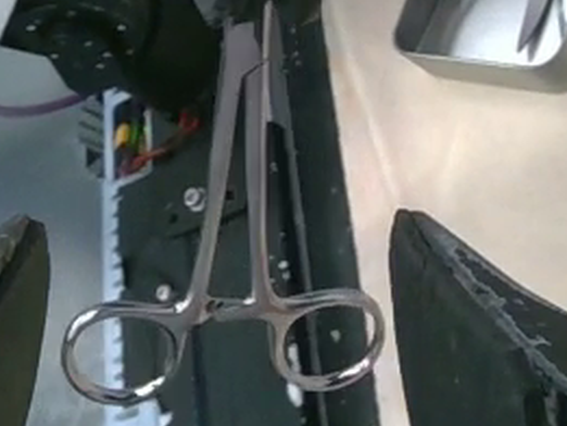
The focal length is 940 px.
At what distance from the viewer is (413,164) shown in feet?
1.480

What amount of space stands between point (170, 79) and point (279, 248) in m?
0.112

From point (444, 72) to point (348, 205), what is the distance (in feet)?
0.266

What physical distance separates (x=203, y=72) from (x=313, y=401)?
189 millimetres

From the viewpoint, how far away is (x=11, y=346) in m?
0.125

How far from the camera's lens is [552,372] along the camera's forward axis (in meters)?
0.088

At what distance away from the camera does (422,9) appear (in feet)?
1.499

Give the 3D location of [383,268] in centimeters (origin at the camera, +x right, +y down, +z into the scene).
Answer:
(4.6, 2.5, 44.9)

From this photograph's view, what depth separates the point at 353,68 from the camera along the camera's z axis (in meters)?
0.487

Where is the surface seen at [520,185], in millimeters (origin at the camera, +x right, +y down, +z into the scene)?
(102, -13, 413)

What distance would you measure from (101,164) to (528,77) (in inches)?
11.23

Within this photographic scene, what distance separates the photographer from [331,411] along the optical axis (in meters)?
0.450

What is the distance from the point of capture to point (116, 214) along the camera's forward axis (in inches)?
22.22

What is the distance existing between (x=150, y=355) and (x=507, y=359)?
0.436 metres

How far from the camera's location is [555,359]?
0.301 ft

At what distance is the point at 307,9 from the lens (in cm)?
13.7

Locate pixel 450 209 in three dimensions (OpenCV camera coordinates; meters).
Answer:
(0.075, -0.003, 0.432)

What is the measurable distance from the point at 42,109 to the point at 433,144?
0.308 metres
